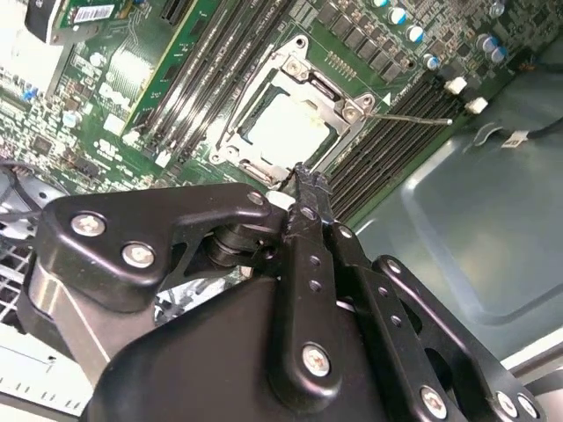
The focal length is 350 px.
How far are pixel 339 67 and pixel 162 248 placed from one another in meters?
0.179

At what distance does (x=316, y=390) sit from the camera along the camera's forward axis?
5.8 cm

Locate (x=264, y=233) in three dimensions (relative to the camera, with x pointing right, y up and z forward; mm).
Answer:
(-5, -7, 109)

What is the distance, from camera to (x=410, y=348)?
76 millimetres

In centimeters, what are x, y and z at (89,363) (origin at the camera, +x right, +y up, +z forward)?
(-3.5, -2.8, 6.4)

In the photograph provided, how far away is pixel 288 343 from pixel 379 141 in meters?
0.199

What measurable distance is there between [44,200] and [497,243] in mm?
317

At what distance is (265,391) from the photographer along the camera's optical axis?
0.197ft

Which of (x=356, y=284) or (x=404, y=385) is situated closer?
(x=404, y=385)

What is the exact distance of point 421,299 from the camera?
106 millimetres

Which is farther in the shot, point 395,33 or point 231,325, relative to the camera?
point 395,33

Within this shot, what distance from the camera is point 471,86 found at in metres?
0.206

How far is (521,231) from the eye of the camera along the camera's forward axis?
165 millimetres

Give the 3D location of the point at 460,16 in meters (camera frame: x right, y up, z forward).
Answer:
(0.103, 0.111, 0.198)

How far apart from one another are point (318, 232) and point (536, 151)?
0.144m

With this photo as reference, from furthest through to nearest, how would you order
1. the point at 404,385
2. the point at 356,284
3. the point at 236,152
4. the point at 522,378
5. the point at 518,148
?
the point at 236,152, the point at 518,148, the point at 522,378, the point at 356,284, the point at 404,385

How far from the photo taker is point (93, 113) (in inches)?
9.03

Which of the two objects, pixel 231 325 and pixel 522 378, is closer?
pixel 231 325

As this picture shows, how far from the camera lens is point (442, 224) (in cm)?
20.8

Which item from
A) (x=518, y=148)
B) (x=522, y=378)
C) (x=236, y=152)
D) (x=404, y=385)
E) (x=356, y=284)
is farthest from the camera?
(x=236, y=152)

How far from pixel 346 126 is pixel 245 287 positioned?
169mm

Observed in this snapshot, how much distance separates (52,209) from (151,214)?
2.0cm

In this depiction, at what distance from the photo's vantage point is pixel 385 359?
0.237 ft
